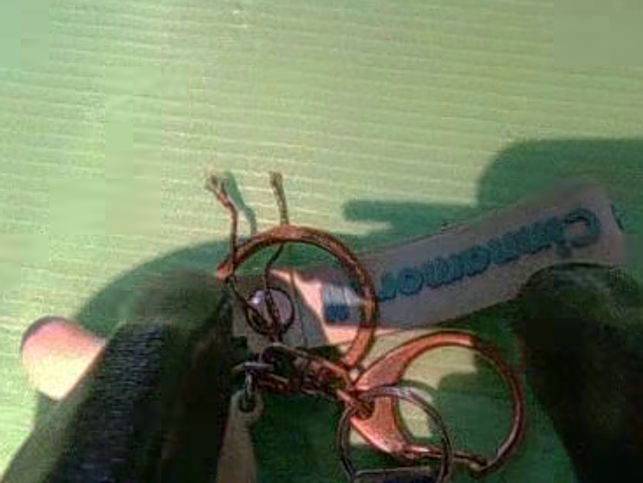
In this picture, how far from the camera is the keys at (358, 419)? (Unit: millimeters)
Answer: 107 millimeters.
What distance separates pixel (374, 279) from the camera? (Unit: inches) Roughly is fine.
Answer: 4 inches.
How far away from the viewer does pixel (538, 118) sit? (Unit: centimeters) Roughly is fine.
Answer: 12 centimeters.
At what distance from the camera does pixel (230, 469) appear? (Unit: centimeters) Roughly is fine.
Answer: 10 centimeters.
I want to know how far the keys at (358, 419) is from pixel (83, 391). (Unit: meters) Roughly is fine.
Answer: 0.05 meters.
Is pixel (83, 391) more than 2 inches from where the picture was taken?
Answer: Yep.
